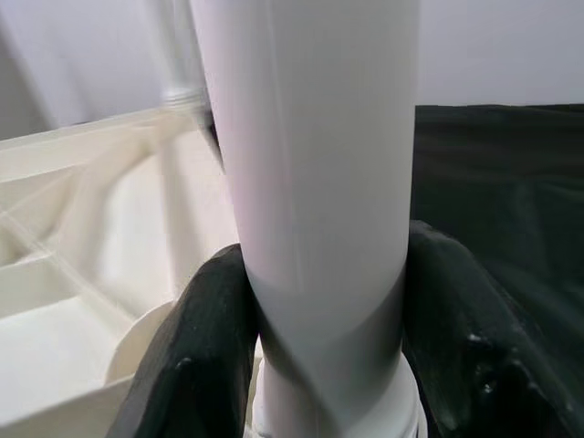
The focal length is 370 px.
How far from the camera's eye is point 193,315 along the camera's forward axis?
0.07 m

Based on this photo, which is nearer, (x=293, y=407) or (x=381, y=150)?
(x=381, y=150)

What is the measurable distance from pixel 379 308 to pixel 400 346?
2.0 cm

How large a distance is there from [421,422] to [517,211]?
0.23 meters

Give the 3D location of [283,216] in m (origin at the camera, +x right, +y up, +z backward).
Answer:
(-0.001, 0.000, -0.061)

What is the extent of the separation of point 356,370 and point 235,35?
0.06m

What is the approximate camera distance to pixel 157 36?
0.54 metres

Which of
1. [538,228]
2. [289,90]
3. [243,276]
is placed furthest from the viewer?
[538,228]

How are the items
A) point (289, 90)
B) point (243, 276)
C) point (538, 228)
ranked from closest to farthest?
point (289, 90) → point (243, 276) → point (538, 228)

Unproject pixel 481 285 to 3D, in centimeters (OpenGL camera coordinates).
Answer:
(3.2, -1.2, -6.3)

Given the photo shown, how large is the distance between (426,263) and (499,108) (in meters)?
0.43

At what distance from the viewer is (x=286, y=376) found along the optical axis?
0.254 ft

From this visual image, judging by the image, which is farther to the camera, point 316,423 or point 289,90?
point 316,423

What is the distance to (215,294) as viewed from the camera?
6.9 cm

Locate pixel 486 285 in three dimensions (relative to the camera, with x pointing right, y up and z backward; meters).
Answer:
(0.033, -0.012, -0.063)

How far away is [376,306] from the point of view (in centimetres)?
6.8

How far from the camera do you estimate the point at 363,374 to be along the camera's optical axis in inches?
2.89

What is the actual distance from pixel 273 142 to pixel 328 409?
0.185 feet

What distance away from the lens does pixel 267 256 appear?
65mm

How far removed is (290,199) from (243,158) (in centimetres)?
1.0

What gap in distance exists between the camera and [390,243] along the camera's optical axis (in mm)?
63

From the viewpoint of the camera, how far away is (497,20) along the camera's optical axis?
1.265 feet

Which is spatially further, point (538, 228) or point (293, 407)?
point (538, 228)
